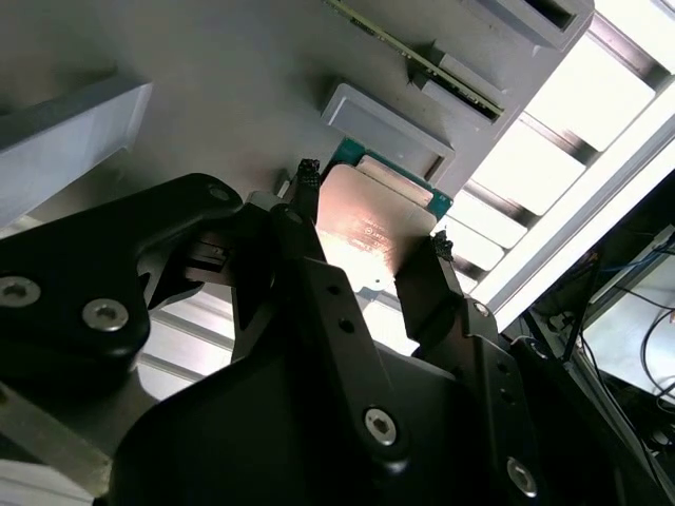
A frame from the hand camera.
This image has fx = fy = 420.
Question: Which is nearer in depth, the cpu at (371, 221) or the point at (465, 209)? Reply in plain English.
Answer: the cpu at (371, 221)

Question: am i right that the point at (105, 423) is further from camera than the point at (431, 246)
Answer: No.

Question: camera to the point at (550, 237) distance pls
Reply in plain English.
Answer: 22.0 centimetres.

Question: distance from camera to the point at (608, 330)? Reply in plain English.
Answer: Close to 120.8 centimetres.

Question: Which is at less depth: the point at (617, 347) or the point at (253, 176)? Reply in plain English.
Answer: The closer one is the point at (253, 176).

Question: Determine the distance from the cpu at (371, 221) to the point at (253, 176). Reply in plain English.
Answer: 7.5 centimetres or so.

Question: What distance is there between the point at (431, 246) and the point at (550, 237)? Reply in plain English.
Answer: Roughly 11.1 centimetres in a straight line.

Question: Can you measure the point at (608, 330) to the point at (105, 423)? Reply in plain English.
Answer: Close to 142.9 centimetres.

